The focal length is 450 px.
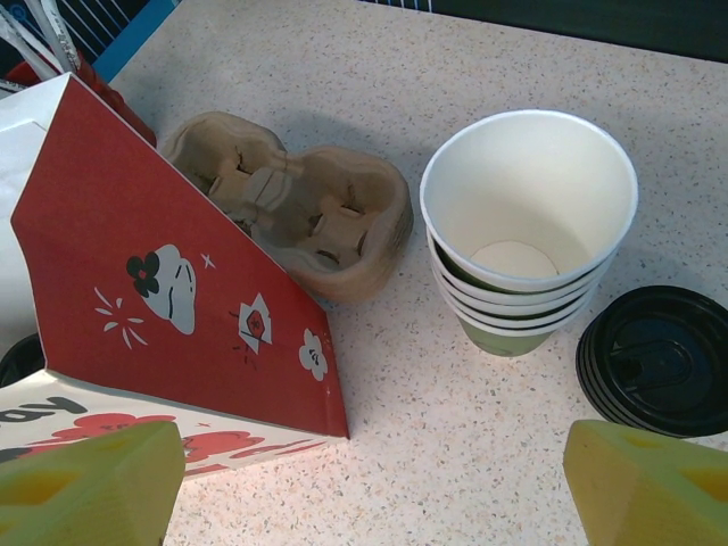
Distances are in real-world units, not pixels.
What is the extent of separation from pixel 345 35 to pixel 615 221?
1.484ft

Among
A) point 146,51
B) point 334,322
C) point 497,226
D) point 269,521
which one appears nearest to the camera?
point 497,226

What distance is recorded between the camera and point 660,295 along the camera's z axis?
0.276 m

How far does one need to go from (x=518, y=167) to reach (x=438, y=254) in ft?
0.204

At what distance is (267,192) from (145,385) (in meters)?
0.220

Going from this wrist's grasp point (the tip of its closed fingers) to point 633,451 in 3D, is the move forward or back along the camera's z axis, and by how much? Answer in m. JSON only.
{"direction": "back", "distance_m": 0.019}

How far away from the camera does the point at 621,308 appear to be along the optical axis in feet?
0.905

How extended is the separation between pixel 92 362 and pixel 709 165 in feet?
1.454

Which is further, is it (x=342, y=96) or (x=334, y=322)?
(x=342, y=96)

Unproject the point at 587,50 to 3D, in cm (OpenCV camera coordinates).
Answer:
(21.9, -22.4, 43.4)

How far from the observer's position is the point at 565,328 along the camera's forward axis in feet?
1.100

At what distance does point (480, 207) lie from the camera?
0.235 m

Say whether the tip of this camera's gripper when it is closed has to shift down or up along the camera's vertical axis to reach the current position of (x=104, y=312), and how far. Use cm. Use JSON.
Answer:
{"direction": "up", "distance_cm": 2.4}

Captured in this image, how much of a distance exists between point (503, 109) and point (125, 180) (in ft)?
1.207

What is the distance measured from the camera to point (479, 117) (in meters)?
0.432

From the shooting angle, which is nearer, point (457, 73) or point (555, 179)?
point (555, 179)

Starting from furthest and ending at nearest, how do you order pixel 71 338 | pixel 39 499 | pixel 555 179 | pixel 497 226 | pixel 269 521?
1. pixel 269 521
2. pixel 497 226
3. pixel 555 179
4. pixel 71 338
5. pixel 39 499

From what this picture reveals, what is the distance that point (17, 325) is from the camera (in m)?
0.281

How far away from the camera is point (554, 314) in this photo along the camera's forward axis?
0.218 meters

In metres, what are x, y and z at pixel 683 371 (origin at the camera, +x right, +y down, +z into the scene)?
(0.196, 0.058, 0.272)

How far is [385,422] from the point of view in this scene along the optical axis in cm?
33.8

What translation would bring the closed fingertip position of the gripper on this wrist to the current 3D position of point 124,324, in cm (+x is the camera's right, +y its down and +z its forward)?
(-7.8, -2.0, 4.8)

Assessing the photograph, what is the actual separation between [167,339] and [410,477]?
0.224 metres

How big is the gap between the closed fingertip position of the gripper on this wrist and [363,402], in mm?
262

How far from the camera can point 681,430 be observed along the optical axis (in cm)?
24.6

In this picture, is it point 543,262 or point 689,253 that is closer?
point 543,262

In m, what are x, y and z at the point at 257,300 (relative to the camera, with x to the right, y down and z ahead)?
(-0.061, 0.013, 0.253)
